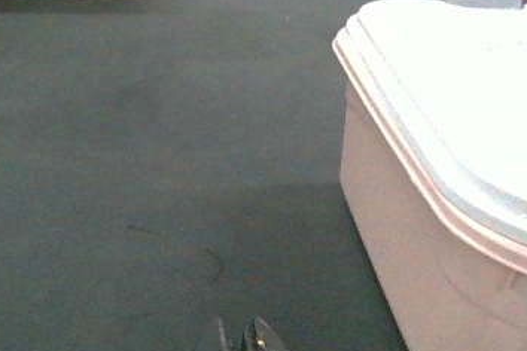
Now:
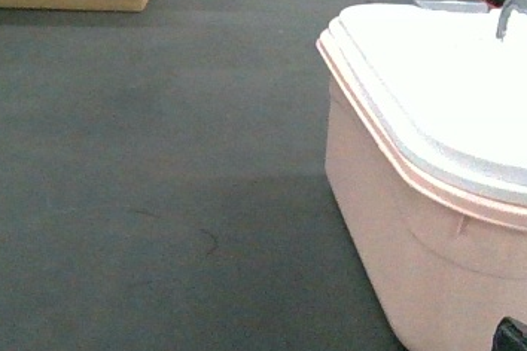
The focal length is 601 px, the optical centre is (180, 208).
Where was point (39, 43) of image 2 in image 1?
[33, 33]
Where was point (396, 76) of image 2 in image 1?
[428, 93]
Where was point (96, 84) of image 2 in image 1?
[92, 78]
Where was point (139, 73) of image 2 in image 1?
[138, 66]
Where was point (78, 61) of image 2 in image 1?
[73, 53]
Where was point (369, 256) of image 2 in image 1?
[392, 287]
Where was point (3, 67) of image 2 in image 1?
out of view
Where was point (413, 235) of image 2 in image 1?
[448, 280]
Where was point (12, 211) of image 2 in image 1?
[0, 229]
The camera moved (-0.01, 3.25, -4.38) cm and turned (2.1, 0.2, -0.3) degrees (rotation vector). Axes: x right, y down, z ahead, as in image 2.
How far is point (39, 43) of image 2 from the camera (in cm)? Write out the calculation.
Same point in image 1: (33, 33)
Lens distortion: small
Corrected for the turn = (33, 33) rotated by (-2.1, -0.2, 0.3) degrees = (33, 56)
Parallax in y = 56 − 43 = 13 px
Pixels from centre = 56 − 208 = -152 px
Depth = (focal length × move down − pixels from centre × move ahead) / parallax = (601 × 3.25 − (-152) × (-4.38)) / 13 = (1953.25 − 665.76) / 13 = 1287.49 / 13 = 99.0 cm
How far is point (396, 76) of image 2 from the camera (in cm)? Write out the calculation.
Same point in image 1: (428, 93)
Lens distortion: small
Corrected for the turn = (428, 93) rotated by (-2.1, -0.2, 0.3) degrees = (425, 117)
Parallax in y = 117 − 76 = 41 px
Pixels from centre = 117 − 208 = -91 px
Depth = (focal length × move down − pixels from centre × move ahead) / parallax = (601 × 3.25 − (-91) × (-4.38)) / 41 = (1953.25 − 398.58) / 41 = 1554.67 / 41 = 37.9 cm
